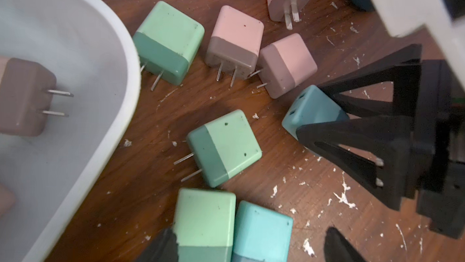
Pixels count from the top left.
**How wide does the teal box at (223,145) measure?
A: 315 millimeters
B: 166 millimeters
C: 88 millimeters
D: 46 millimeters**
D

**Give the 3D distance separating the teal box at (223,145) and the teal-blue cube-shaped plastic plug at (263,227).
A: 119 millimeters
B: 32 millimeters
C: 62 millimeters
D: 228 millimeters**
C

